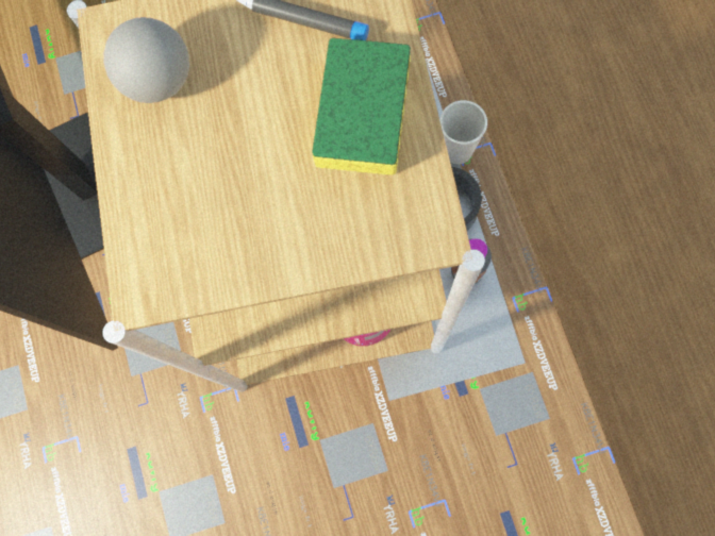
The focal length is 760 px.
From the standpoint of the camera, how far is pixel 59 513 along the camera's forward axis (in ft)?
3.477

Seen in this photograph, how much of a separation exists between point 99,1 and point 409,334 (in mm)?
754

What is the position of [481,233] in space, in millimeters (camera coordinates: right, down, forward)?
(184, -51, 1125)

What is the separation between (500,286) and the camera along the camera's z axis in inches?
43.58

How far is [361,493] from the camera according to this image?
1047mm

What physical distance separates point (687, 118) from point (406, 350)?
3.966ft

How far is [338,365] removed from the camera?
3.549 ft

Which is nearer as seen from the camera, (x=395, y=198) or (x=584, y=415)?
(x=395, y=198)

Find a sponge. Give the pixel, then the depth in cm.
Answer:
(362, 106), 59.3 cm

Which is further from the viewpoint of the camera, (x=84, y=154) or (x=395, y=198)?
(x=84, y=154)

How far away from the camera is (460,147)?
1.068 m

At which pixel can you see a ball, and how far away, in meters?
(146, 60), 0.575 meters

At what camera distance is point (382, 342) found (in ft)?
3.564

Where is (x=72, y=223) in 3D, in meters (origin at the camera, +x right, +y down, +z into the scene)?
(-0.435, -0.067, 1.150)

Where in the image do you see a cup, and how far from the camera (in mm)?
(463, 129), 1135 mm

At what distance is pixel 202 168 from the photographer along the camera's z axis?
2.028 feet

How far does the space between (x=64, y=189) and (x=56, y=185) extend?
0.014m

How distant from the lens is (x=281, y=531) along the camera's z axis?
3.414 feet

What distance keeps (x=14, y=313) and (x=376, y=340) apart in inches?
19.57
